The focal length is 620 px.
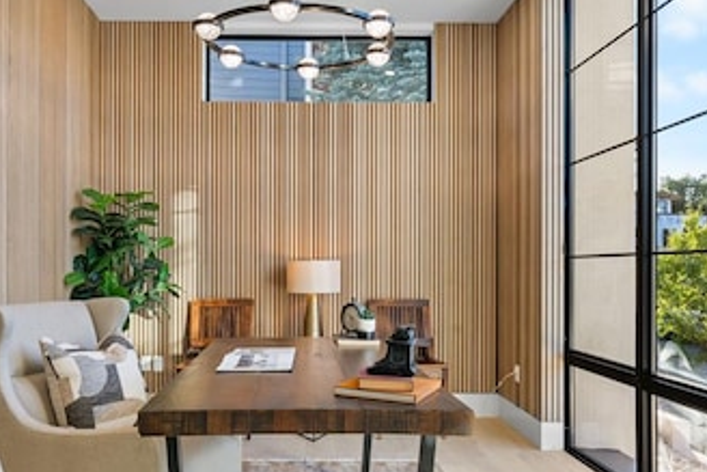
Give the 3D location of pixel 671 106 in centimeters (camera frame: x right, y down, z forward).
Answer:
(152, -62, 315)

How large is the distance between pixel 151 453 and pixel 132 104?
3.41m

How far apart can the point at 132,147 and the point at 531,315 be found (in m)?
3.27

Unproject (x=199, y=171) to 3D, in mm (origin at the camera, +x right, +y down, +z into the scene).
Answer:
(-1246, -513, 4904)

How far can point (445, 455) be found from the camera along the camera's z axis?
385 centimetres

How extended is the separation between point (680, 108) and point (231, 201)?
3.13 meters

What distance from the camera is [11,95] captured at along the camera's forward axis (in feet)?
11.0

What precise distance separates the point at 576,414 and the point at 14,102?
3.87m

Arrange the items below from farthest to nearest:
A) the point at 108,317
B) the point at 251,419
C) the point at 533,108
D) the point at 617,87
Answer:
the point at 533,108 → the point at 617,87 → the point at 108,317 → the point at 251,419

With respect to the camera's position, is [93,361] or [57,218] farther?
[57,218]

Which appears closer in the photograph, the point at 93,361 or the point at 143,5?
the point at 93,361

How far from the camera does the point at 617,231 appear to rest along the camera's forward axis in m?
3.63

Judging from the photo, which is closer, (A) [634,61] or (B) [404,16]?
(A) [634,61]

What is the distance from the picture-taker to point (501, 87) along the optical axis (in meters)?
5.03

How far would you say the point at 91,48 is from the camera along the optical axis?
4.68m

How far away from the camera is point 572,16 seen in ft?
14.0

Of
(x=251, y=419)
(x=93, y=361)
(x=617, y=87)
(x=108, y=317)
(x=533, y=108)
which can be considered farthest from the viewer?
(x=533, y=108)

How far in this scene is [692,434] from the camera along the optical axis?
291 cm

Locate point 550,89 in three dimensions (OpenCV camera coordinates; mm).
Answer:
(1297, -975, 4301)

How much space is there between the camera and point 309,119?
5.01 m

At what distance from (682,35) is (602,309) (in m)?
1.57

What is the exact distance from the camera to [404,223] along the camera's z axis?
16.5 feet

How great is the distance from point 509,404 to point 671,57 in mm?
2656
